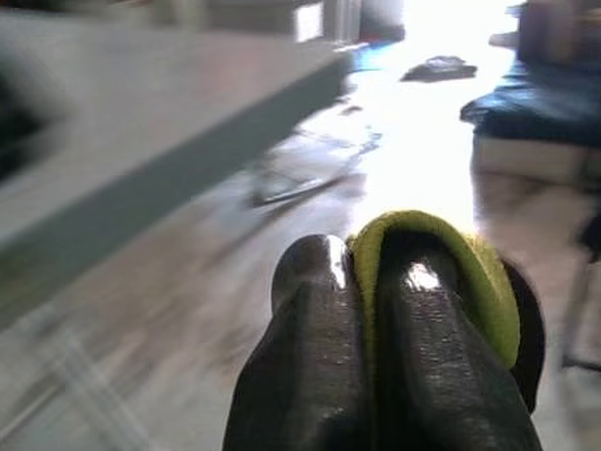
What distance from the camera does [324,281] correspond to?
0.249 feet

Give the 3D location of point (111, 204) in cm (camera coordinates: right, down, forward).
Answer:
(-10.5, -1.2, 30.2)

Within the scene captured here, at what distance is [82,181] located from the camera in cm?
30.3

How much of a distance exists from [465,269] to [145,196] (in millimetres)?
266

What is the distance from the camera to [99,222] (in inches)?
11.67

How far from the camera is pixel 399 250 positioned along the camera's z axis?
8.3cm

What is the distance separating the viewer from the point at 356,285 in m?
0.078

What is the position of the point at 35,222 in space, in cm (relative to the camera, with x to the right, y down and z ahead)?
(-13.0, -0.1, 26.7)

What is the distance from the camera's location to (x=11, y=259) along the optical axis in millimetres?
257

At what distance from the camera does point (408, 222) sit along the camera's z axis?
85 millimetres

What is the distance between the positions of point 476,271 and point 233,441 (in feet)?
0.155

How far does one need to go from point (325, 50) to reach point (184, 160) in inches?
9.17

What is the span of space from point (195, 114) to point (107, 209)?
4.64 inches

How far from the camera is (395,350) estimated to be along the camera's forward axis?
0.065 m

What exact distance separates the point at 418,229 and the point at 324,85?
1.320ft

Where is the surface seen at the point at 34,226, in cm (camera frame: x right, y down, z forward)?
(-13.0, 0.1, 26.6)

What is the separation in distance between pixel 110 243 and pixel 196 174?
0.080 m

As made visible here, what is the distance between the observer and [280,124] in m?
0.428
